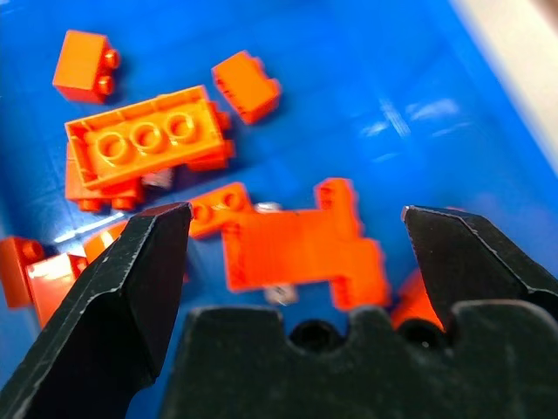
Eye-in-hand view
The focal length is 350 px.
What is the distance between the camera and the orange brick located at (88, 60) in inches? Roughly is fine. Number only.
Answer: 6
